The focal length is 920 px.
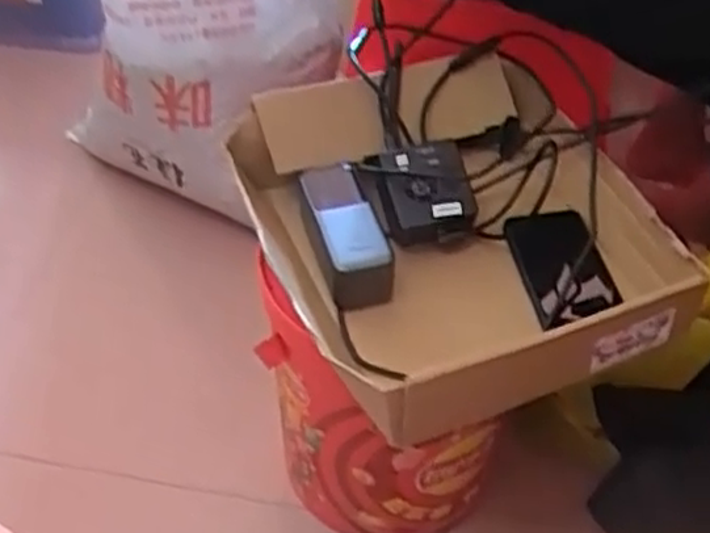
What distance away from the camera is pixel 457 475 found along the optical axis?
0.930 meters

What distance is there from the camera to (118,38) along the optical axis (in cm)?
109.6

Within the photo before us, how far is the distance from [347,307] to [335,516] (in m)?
0.314

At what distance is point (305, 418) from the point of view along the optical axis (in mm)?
880

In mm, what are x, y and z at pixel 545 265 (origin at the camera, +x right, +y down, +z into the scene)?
(182, -1, 870)

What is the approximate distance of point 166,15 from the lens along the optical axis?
107.3cm

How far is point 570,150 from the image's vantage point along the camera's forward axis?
85.3 cm

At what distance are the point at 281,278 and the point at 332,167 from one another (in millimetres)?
144

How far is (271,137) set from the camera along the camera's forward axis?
2.712ft

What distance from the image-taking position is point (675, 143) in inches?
47.85

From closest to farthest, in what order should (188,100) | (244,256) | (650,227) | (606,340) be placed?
(606,340) < (650,227) < (188,100) < (244,256)

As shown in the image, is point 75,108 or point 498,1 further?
point 75,108

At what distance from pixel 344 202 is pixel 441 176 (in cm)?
8.8

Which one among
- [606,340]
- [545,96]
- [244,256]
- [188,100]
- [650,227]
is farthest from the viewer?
[244,256]

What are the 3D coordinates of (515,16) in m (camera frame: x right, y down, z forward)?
(0.151, -0.236, 0.859)

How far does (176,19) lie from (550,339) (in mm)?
637

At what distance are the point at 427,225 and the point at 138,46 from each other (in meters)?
0.483

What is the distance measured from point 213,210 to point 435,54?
443 millimetres

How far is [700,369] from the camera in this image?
2.875 feet

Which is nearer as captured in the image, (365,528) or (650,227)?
(650,227)

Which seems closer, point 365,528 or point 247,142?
point 247,142

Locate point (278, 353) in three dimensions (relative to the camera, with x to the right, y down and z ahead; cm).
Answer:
(-6.9, 7.9, 83.9)

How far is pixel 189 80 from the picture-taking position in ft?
3.620
